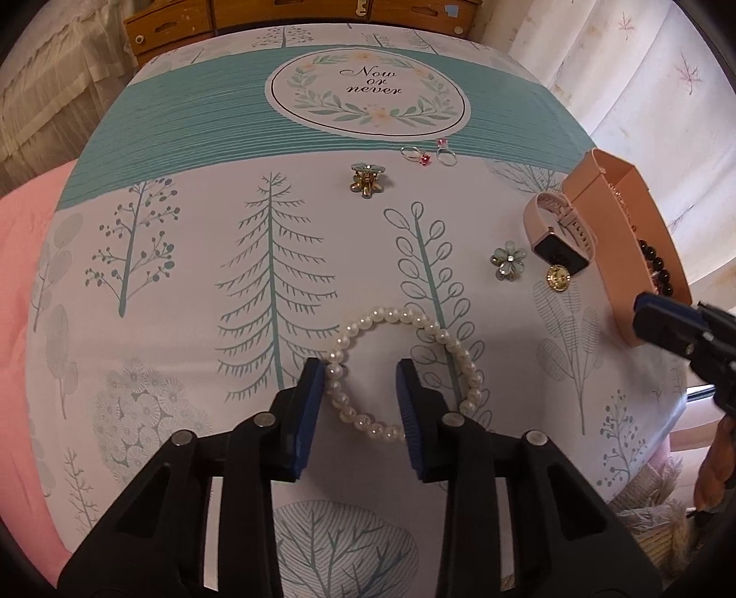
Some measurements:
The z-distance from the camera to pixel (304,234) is 155mm.
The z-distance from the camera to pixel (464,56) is 300mm.
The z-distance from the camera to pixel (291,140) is 183mm.
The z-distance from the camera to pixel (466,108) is 229mm.
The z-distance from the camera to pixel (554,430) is 128mm.
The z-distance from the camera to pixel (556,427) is 129mm.
